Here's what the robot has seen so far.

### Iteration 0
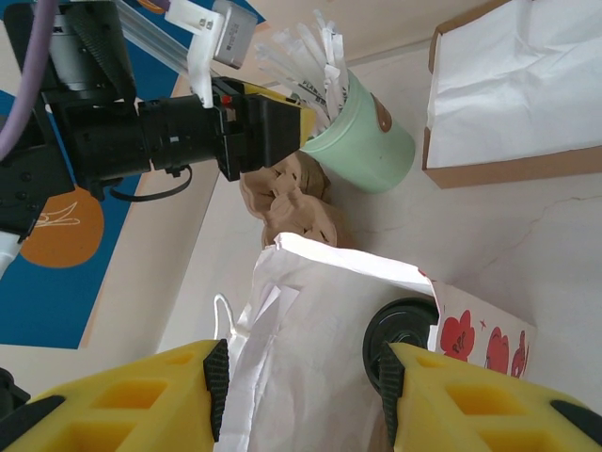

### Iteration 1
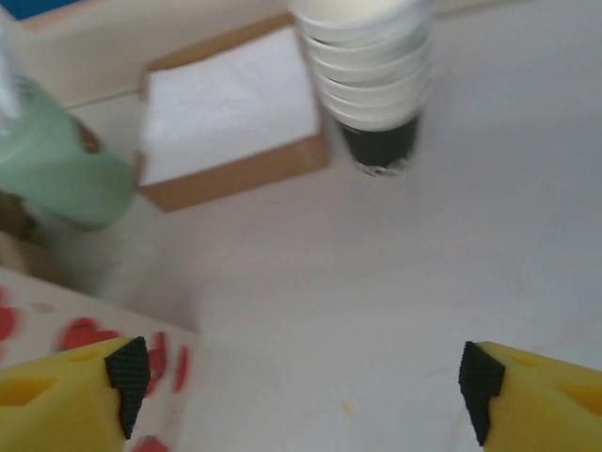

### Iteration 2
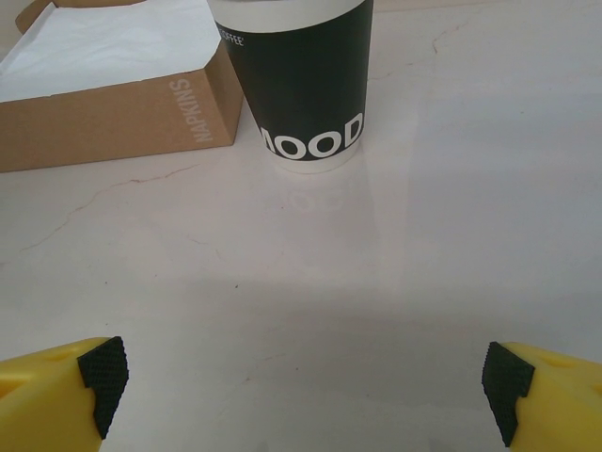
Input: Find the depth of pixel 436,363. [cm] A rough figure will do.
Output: 15cm
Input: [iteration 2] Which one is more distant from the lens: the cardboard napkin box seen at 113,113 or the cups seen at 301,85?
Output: the cardboard napkin box
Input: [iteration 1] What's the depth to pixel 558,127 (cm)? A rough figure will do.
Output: 35cm
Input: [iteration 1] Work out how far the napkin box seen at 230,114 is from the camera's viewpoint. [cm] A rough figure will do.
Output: 42cm
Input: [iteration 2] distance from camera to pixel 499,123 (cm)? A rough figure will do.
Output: 23cm
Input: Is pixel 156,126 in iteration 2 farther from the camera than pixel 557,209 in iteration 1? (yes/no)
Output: no
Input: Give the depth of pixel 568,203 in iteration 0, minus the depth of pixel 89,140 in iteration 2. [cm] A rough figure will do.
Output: 10cm
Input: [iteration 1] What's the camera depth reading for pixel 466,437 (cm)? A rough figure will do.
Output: 27cm
